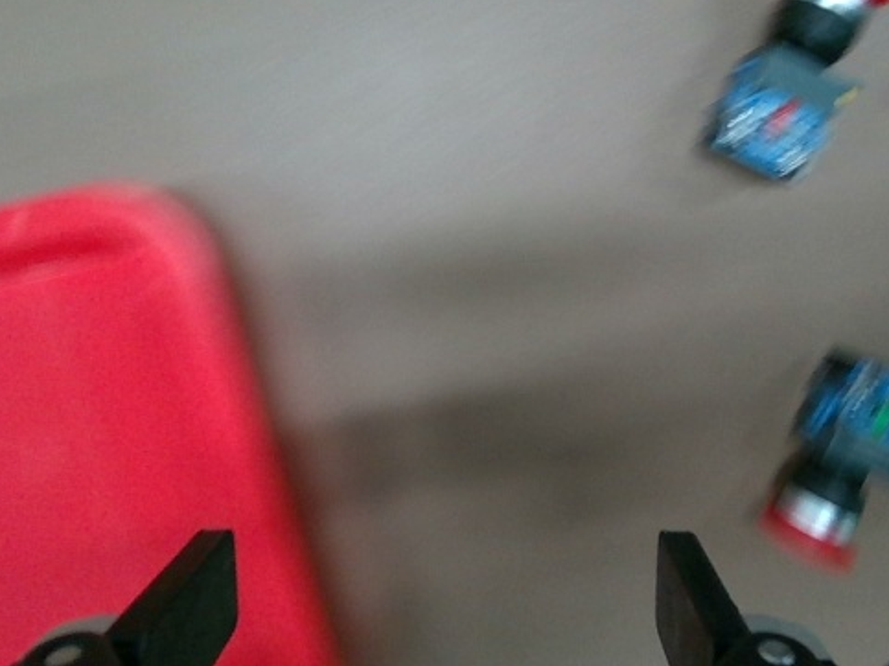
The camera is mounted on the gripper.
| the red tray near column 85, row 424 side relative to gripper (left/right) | left |
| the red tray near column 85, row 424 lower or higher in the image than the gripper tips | higher |
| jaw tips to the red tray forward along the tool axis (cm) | 10.9 |
